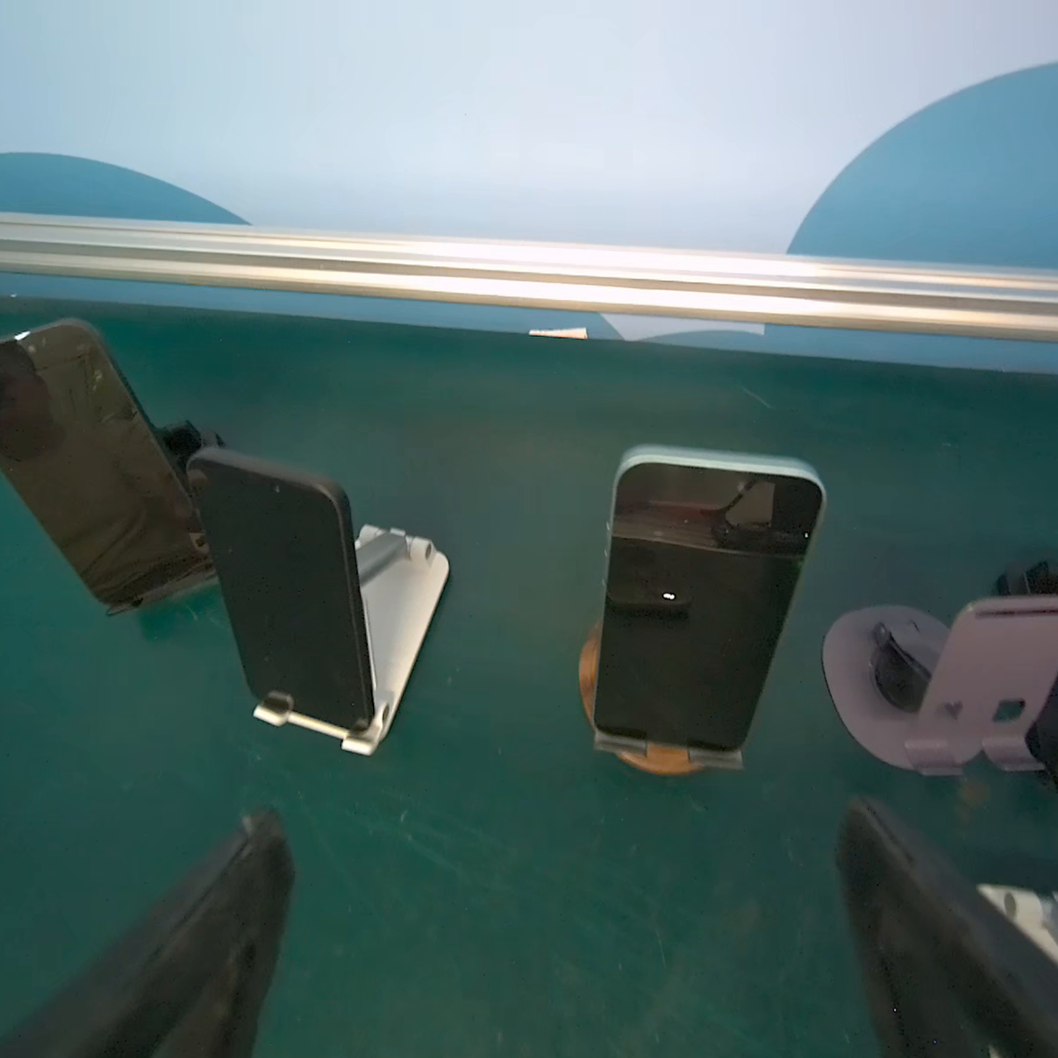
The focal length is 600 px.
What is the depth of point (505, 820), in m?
0.302
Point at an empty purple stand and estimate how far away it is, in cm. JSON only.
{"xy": [988, 690], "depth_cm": 26.7}
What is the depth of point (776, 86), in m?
0.350
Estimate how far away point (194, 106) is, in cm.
40.8
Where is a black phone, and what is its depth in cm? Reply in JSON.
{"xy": [70, 463], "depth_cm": 31.8}
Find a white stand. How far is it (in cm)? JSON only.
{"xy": [405, 603], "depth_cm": 35.7}
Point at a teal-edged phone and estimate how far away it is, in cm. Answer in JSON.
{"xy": [705, 603], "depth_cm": 22.9}
